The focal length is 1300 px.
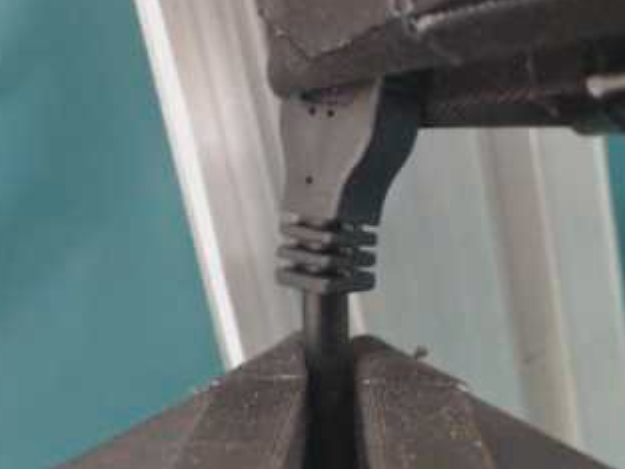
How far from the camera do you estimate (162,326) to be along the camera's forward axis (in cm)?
21.0

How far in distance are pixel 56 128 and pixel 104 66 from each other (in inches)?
0.47

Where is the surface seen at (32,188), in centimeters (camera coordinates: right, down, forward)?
(-4.3, -0.7, 20.1)

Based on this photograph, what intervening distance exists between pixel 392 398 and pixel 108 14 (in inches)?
3.75

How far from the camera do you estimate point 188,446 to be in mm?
108

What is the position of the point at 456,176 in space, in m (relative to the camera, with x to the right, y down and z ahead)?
(0.022, -0.009, 0.199)

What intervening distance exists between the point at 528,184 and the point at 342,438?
0.227ft

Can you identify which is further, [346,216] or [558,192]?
[558,192]

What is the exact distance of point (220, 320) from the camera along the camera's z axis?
205mm

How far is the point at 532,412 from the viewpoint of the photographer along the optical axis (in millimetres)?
211

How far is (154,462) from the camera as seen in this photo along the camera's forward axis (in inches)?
4.07

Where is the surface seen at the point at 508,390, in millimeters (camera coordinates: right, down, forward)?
(32, 25, 210)

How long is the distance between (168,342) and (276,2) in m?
0.082

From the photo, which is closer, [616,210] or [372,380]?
[372,380]

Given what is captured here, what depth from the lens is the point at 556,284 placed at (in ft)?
0.682

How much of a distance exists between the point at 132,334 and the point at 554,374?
6.9cm

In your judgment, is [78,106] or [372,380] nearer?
[372,380]

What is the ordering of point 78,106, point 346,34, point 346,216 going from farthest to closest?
point 78,106 > point 346,216 > point 346,34

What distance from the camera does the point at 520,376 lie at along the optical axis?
0.210 meters

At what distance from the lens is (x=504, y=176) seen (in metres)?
0.201

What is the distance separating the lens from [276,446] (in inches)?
4.28

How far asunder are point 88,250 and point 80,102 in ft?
0.076

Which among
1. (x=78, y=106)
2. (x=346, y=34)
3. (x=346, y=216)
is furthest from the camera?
(x=78, y=106)
